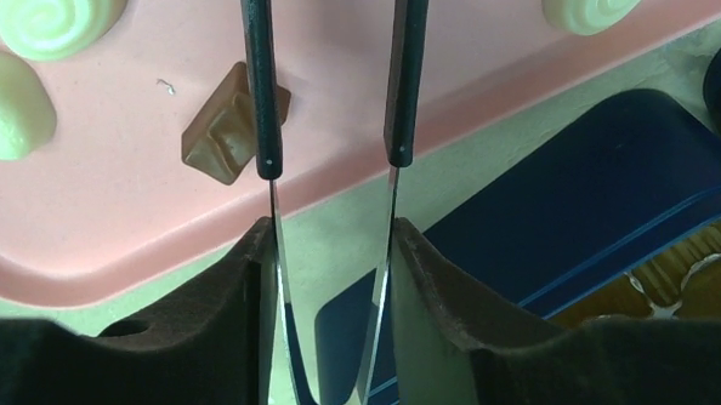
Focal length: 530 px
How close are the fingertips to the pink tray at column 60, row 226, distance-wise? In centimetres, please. 11.3
